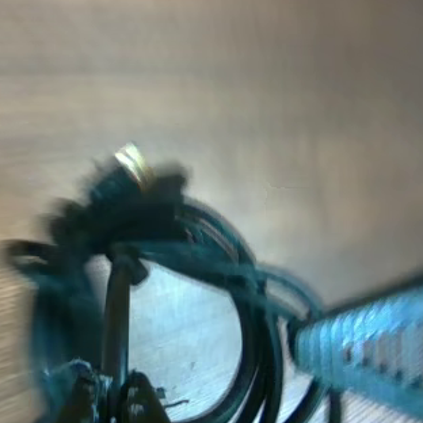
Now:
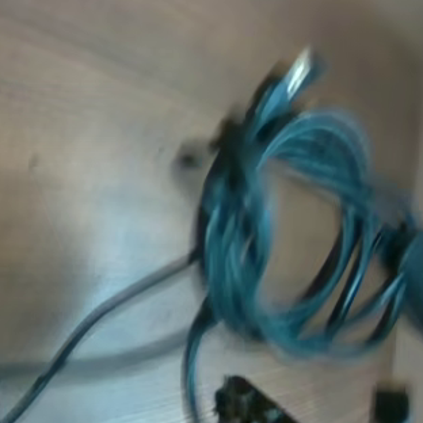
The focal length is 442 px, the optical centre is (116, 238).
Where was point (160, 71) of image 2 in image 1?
[51, 56]
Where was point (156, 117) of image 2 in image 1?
[68, 117]
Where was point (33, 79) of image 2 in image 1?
out of view
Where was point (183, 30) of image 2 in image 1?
out of view
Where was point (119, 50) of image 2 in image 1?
out of view
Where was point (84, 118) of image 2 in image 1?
out of view
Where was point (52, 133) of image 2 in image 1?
out of view
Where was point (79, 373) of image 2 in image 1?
out of view
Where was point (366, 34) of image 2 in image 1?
out of view
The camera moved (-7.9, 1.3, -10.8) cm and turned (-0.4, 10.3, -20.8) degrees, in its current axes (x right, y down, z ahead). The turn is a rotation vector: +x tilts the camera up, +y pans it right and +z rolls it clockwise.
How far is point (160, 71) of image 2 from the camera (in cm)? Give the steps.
In image 1: (51, 56)
Lens distortion: small
With the camera's turn undone = (51, 56) rotated by (0.4, -10.3, 20.8) degrees = (42, 21)
Shift in x = 42 − 160 = -118 px
Pixels from centre = 42 − 116 = -74 px
Depth = (focal length × move right − pixels from centre × move ahead) / shift = (442 × (-7.9) − (-74) × (-10.8)) / (-118) = (-3491.8 − 799.2) / (-118) = -4291 / (-118) = 36.4 cm
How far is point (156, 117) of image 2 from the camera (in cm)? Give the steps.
In image 1: (68, 117)
Lens distortion: small
With the camera's turn undone = (68, 117) rotated by (0.4, -10.3, 20.8) degrees = (36, 86)
Shift in x = 36 − 156 = -120 px
Pixels from centre = 36 − 116 = -80 px
Depth = (focal length × move right − pixels from centre × move ahead) / shift = (442 × (-7.9) − (-80) × (-10.8)) / (-120) = (-3491.8 − 864) / (-120) = -4355.8 / (-120) = 36.3 cm
